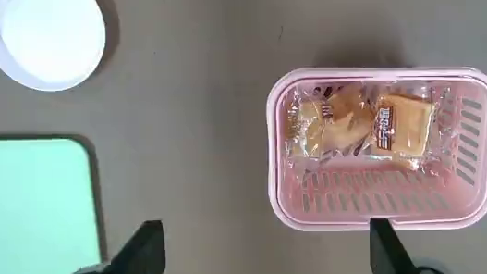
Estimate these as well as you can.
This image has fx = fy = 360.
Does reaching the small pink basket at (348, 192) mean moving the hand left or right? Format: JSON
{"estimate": "right"}

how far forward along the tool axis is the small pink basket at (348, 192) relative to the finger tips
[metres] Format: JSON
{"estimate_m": 0.344}

